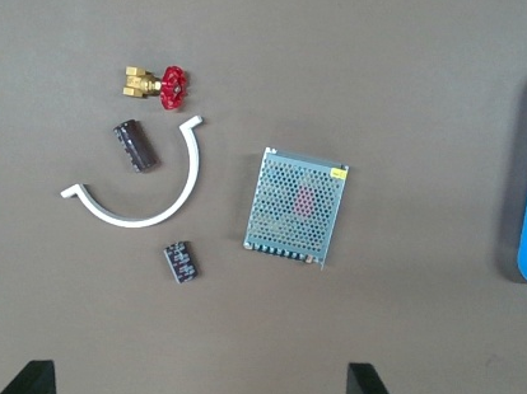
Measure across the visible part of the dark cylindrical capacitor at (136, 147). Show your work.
True span ≈ 6.3 cm
Opposite edges: (123, 122), (148, 168)
Apparent span = √((148 − 123)² + (168 − 122)²) = 52 px
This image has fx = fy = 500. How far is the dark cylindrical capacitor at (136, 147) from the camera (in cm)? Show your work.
Depth = focal length × true span / apparent span = 500 × 6.3 / 52 = 60.6 cm
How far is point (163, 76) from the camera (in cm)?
56.8
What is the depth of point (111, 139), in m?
0.63
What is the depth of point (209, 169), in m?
0.62
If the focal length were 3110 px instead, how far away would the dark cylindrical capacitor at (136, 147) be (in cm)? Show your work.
Depth = focal length × true span / apparent span = 3110 × 6.3 / 52 = 376.8 cm
